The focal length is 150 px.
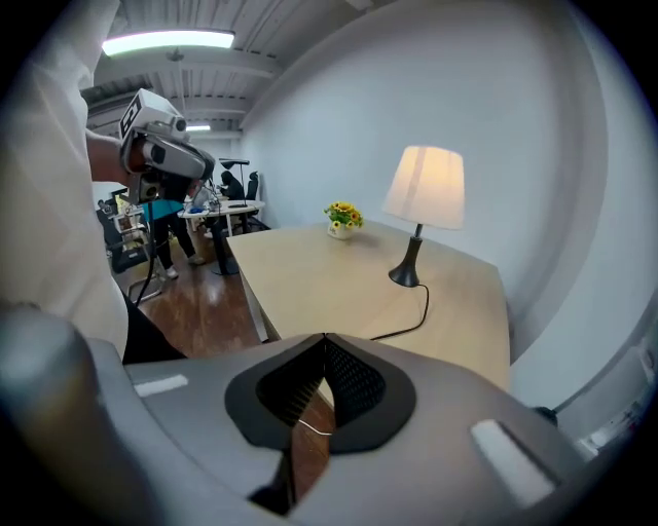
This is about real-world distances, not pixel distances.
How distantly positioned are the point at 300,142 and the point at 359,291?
6.172ft

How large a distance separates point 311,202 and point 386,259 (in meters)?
1.341

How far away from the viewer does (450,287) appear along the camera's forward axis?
421 mm

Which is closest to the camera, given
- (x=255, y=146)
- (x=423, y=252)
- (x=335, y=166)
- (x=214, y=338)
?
(x=423, y=252)

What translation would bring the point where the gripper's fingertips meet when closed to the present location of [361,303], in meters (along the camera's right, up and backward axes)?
(0.079, -0.051, -0.240)

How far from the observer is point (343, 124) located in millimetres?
1070

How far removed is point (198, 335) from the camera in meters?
0.852

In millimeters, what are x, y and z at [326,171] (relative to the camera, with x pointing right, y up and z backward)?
(-38, 842, -1371)

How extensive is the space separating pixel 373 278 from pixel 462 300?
10.81 inches

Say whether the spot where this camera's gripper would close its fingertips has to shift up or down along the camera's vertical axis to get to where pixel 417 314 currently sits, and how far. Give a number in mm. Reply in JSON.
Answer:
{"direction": "down", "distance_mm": 77}

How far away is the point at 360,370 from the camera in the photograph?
0.248 feet

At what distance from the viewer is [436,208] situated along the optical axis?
26.7cm

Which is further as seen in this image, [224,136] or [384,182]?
[224,136]

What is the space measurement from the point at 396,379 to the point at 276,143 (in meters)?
2.723

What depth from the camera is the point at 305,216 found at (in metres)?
1.810

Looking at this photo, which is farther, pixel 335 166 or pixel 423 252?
pixel 335 166

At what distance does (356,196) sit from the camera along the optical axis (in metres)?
1.203

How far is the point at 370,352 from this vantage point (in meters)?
0.084

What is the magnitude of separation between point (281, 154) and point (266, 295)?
2.281 meters

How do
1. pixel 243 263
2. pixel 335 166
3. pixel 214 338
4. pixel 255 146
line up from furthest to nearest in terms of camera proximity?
1. pixel 255 146
2. pixel 335 166
3. pixel 214 338
4. pixel 243 263

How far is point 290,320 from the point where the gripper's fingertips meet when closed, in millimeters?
205

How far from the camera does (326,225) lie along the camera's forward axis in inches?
36.33

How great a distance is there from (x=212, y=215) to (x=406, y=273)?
4.806ft

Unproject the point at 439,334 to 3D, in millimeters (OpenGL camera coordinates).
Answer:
(227, -159, -264)

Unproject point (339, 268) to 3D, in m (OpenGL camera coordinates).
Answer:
(0.030, -0.032, -0.481)

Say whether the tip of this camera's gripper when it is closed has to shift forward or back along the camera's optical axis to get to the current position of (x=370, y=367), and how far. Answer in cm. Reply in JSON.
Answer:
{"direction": "back", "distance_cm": 3.6}

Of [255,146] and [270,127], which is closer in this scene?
[270,127]
